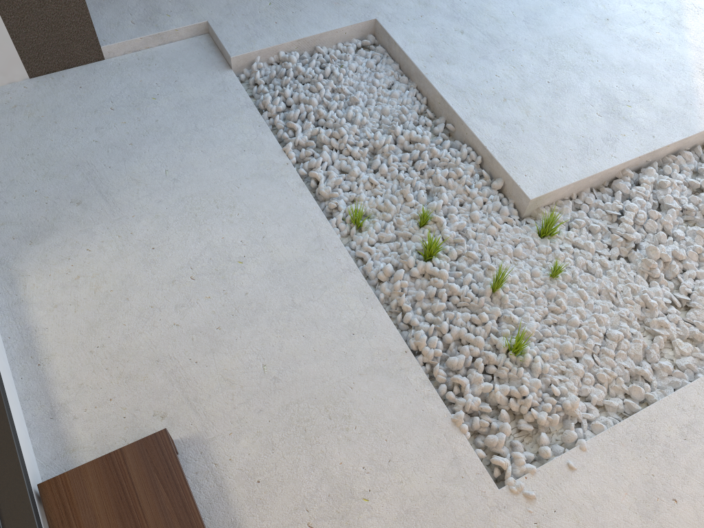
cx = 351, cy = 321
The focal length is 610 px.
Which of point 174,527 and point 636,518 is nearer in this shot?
point 174,527

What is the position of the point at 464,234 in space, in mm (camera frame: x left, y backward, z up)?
(-419, -2265, 323)

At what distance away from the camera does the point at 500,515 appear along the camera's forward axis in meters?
1.72

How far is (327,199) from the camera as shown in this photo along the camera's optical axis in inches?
91.8

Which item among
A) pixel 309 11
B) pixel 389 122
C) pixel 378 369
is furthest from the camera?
pixel 309 11

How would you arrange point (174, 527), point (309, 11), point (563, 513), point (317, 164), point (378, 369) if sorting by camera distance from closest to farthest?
point (174, 527)
point (563, 513)
point (378, 369)
point (317, 164)
point (309, 11)

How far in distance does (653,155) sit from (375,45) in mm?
1328

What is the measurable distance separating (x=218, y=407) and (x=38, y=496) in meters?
0.53

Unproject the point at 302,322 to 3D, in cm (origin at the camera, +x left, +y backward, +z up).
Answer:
(16, -200, 0)

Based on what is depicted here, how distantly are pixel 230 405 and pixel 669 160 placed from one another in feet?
6.69

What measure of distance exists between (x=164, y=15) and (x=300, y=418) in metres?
1.97

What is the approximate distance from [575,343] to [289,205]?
112 centimetres

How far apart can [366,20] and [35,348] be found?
6.51 ft

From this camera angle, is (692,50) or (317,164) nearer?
(317,164)

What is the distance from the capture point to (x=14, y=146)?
7.59ft

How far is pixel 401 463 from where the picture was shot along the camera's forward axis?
1781mm

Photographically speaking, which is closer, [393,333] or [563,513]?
[563,513]

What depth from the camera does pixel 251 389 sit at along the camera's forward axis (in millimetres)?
1870

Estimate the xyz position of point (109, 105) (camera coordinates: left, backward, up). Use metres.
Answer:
(0.98, -2.46, 0.87)

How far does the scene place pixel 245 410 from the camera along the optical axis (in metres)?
1.83

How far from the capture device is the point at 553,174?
2333 mm

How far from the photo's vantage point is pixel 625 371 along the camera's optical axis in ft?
6.59

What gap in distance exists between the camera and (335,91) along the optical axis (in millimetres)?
2611
